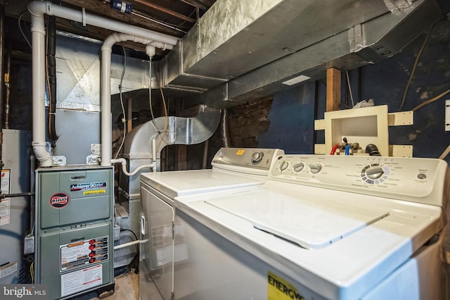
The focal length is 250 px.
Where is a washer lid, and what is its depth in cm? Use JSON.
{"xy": [298, 217], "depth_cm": 74.8}
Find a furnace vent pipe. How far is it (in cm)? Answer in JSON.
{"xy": [107, 86], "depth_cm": 157.9}
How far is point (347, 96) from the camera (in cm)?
128.2
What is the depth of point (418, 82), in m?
1.055
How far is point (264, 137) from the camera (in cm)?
178.4
